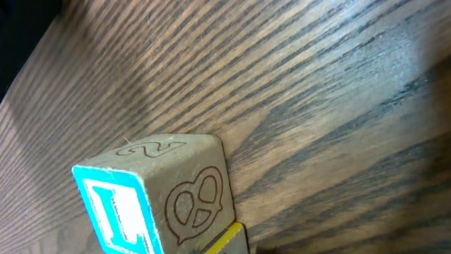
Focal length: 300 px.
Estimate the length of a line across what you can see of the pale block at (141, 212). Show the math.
True size ≈ 4.1 cm
Edges: (95, 230), (228, 179)
Size in pixels = √((228 − 95)² + (230 − 179)²) = 142 px
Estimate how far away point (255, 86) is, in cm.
7.7
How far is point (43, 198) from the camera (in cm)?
17.8
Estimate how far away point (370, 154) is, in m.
0.068
